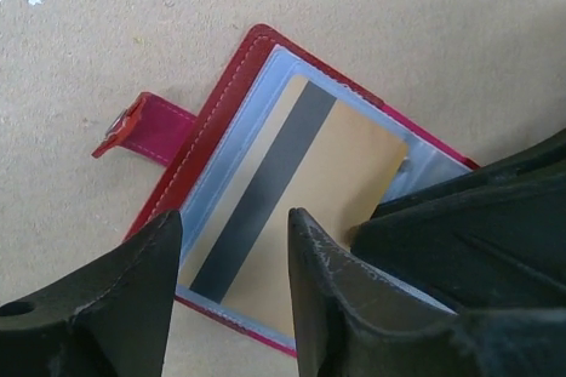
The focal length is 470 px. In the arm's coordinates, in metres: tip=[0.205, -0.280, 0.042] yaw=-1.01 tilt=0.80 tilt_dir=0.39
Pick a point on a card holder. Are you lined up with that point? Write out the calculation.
Card holder: pixel (183, 163)
Spot straight below the gripper: (225, 207)
Gap right in the picture ≈ -0.015 m
Gap up in the picture ≈ 0.015 m
Picture right, in the arm's axes = (cos(yaw), sin(yaw)) = (cos(-1.01), sin(-1.01)) = (0.532, -0.847)
Picture up, in the arm's axes = (-sin(yaw), cos(yaw)) = (0.847, 0.532)
Move = gap right · picture right + gap up · picture up = -0.015 · (0.532, -0.847) + 0.015 · (0.847, 0.532) = (0.005, 0.021) m
Goal = tip + move = (0.205, -0.280) + (0.005, 0.021) = (0.210, -0.259) m
Distance to move = √(0.005² + 0.021²) = 0.022 m
Lined up (within 0.02 m)? 0.022 ≥ 0.02, so no
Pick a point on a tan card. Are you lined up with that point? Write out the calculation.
Tan card: pixel (344, 178)
Spot straight below the gripper: (225, 207)
Gap right in the picture ≈ 0.044 m
Gap up in the picture ≈ 0.009 m
Picture right, in the arm's axes = (cos(yaw), sin(yaw)) = (cos(-1.01), sin(-1.01)) = (0.532, -0.847)
Picture up, in the arm's axes = (-sin(yaw), cos(yaw)) = (0.847, 0.532)
Move = gap right · picture right + gap up · picture up = 0.044 · (0.532, -0.847) + 0.009 · (0.847, 0.532) = (0.031, -0.032) m
Goal = tip + move = (0.205, -0.280) + (0.031, -0.032) = (0.236, -0.312) m
Distance to move = √(0.031² + (-0.032)²) = 0.045 m
Lined up (within 0.02 m)? 0.045 ≥ 0.02, so no
